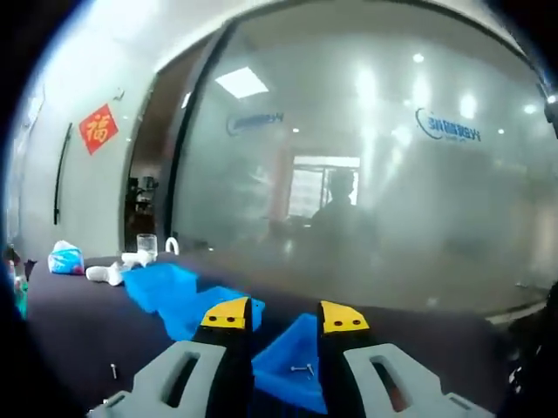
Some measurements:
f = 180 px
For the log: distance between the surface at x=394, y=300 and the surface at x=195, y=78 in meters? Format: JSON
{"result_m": 1.251}
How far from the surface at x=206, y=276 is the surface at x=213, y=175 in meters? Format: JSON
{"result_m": 0.365}
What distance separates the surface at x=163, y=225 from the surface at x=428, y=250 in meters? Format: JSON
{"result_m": 0.993}
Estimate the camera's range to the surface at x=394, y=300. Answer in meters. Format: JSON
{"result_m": 0.406}
